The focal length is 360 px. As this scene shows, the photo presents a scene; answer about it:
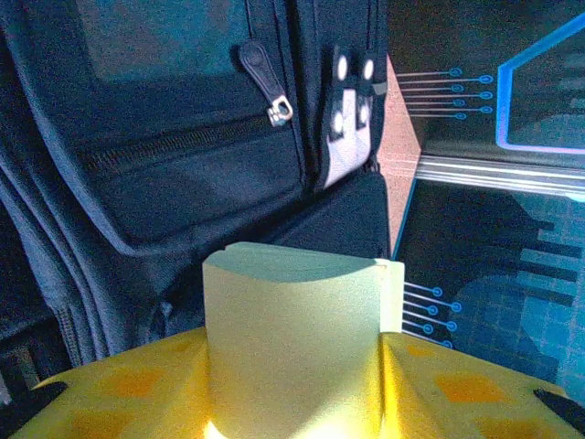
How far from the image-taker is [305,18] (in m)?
0.188

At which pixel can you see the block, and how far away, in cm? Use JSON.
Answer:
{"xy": [292, 320], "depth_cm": 7.6}

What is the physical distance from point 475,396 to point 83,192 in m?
0.126

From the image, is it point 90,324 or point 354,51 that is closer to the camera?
point 90,324

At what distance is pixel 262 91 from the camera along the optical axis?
17.3 centimetres

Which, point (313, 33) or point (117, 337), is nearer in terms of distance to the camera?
point (117, 337)

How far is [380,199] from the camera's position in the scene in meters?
0.292

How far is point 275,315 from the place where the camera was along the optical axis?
0.250 ft

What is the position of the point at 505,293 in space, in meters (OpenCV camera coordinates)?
(0.392, 0.136, 0.648)

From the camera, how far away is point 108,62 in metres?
0.122

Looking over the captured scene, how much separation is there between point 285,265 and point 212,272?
0.017 m

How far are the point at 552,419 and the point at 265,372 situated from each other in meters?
0.052

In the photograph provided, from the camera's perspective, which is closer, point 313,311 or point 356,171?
point 313,311

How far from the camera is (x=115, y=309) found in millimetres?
138

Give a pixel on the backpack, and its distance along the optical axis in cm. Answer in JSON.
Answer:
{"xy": [183, 137], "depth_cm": 14.4}

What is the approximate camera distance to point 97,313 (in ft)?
0.446

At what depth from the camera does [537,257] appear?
2.109 ft

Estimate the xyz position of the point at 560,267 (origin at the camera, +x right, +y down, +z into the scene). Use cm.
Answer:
(47.4, 8.6, 62.1)

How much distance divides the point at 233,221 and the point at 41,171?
7.8 cm
